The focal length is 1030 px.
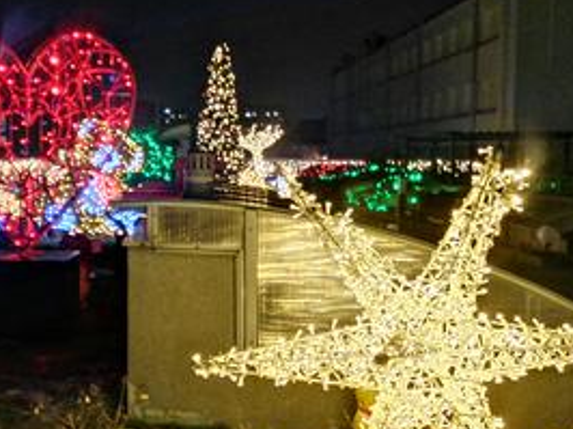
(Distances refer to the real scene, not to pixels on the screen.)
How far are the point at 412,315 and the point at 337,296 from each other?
8.20ft

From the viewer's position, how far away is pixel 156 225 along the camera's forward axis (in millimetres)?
7774

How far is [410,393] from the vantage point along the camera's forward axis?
17.6 feet

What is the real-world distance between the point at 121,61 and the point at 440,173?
20577 millimetres

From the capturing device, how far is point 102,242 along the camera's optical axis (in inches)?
710

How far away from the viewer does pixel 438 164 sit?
36462mm

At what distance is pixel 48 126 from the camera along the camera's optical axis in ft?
46.3

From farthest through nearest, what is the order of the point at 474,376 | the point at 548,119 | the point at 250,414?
the point at 548,119, the point at 250,414, the point at 474,376

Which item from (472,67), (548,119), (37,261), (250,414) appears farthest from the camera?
(472,67)

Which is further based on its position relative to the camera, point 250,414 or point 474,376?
point 250,414

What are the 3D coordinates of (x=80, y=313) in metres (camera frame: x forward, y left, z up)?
(12.95, 2.61, -1.26)

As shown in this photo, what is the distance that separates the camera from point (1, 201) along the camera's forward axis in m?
13.7

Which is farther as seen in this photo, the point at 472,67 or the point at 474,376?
the point at 472,67

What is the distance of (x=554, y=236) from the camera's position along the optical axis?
2001 centimetres

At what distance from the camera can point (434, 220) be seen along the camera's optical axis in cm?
2442

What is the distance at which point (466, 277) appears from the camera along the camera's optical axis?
5.55 meters

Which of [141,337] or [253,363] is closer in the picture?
[253,363]

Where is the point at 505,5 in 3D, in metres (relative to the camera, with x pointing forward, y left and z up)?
(38.56, -7.69, 7.46)

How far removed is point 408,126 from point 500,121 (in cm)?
1863

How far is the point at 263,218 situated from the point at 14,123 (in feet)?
23.4

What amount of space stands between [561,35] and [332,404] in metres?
31.7

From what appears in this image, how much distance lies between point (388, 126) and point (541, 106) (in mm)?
27010

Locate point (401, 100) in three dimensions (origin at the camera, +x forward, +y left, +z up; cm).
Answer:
(6018, -639, 645)
